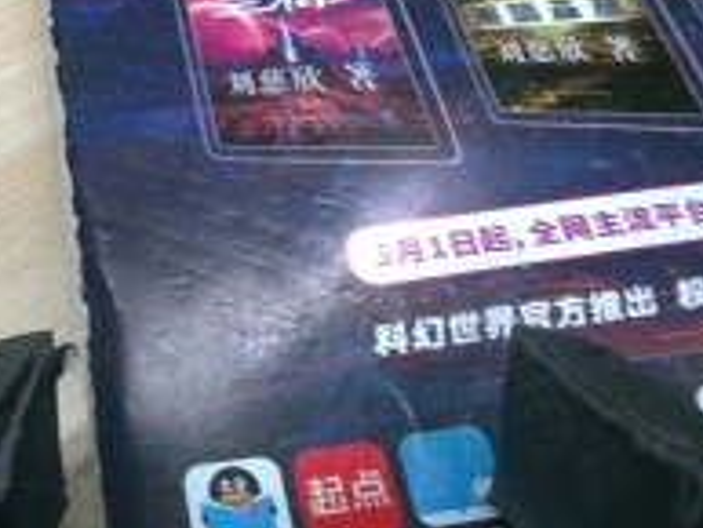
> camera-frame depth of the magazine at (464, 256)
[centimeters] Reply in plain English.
The magazine at (464, 256) sits 12.8 cm from the camera.
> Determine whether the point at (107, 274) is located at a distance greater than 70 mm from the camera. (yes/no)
yes
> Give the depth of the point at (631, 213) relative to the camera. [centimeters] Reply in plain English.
The point at (631, 213) has a depth from the camera of 13.8 cm.
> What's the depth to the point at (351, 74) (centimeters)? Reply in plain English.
The point at (351, 74) is at a depth of 13.6 cm.
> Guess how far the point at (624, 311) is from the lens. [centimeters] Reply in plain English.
The point at (624, 311) has a depth from the camera of 12.0 cm.
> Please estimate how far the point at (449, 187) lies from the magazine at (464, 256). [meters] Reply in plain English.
From the point at (449, 187) to the magazine at (464, 256) it is 0.013 m.
